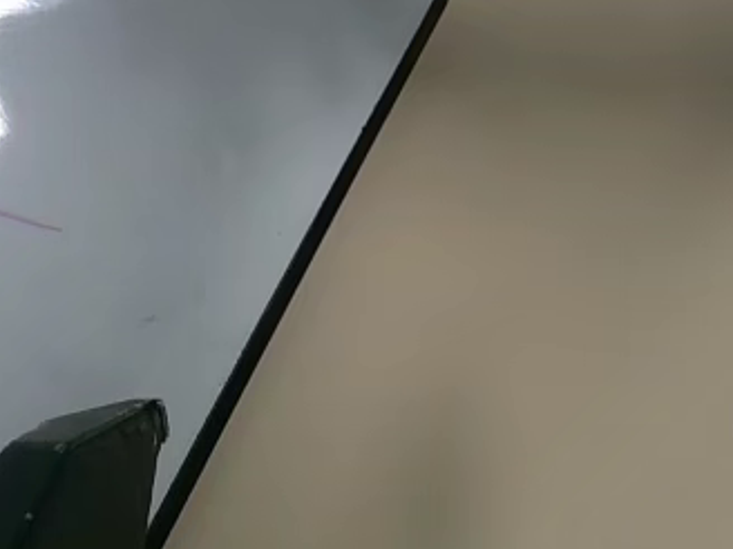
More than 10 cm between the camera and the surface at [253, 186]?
yes

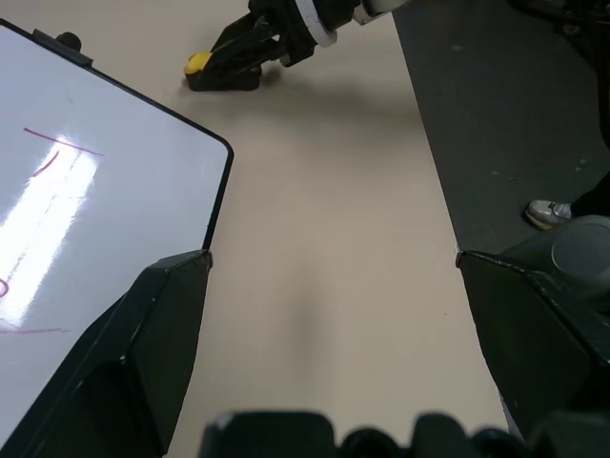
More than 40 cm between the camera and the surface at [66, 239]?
no

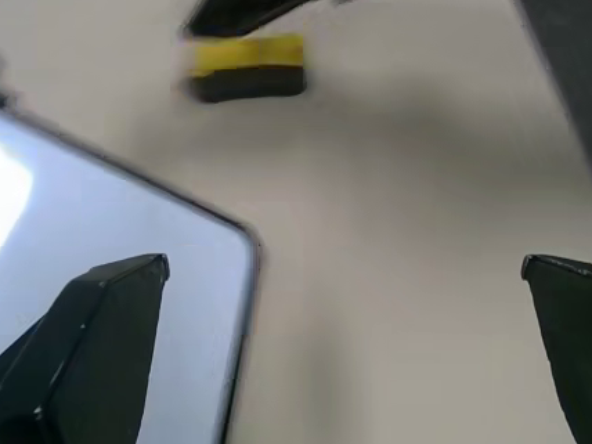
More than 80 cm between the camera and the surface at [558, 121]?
no

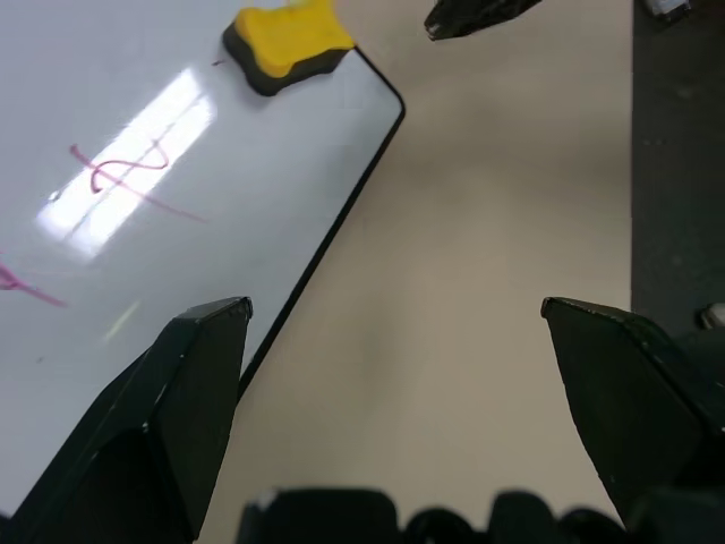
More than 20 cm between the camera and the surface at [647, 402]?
no

